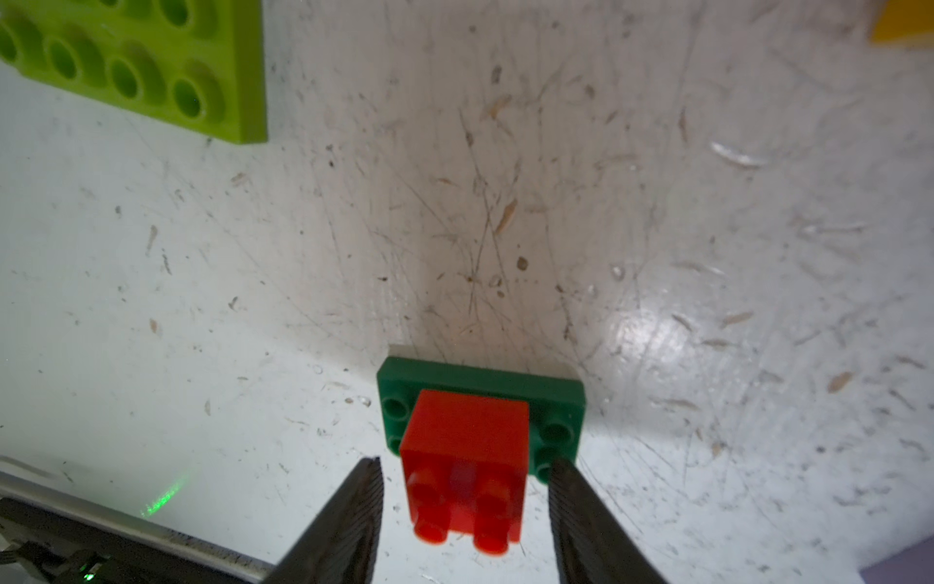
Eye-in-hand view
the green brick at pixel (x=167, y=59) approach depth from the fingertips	1.0 inches
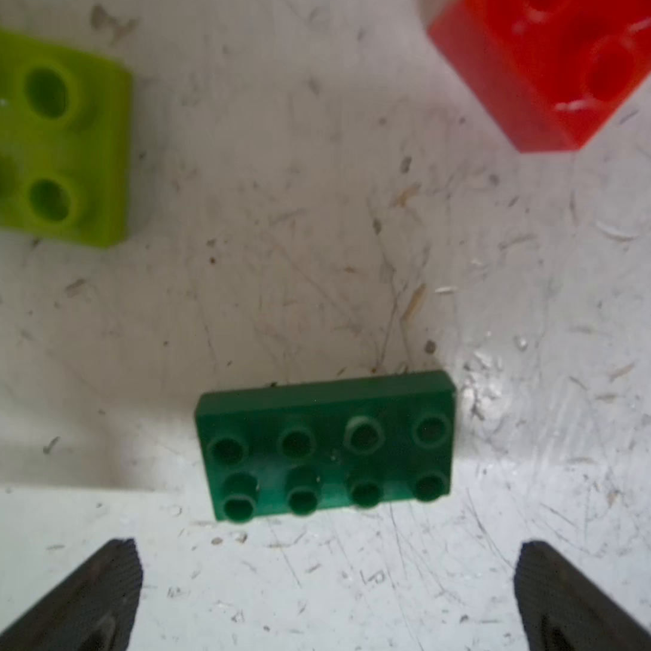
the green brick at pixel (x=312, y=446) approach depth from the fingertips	0.4 inches
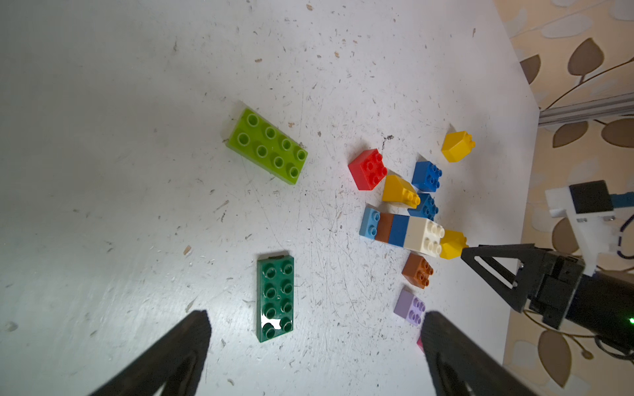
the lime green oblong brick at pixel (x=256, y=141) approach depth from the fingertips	4.5 inches
